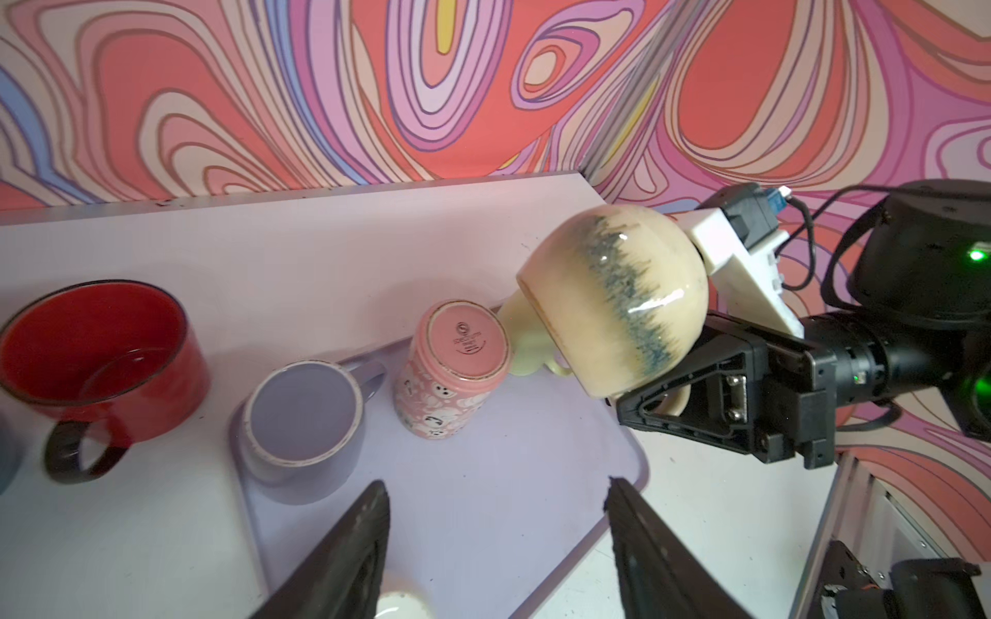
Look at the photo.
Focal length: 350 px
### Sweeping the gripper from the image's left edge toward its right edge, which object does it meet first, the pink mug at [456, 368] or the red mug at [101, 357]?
the red mug

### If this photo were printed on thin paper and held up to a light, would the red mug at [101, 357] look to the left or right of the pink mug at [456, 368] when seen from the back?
right

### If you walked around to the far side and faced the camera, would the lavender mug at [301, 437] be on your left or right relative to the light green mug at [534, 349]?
right

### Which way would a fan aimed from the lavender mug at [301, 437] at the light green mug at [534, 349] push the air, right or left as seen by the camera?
right

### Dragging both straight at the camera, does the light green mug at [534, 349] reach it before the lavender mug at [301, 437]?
no

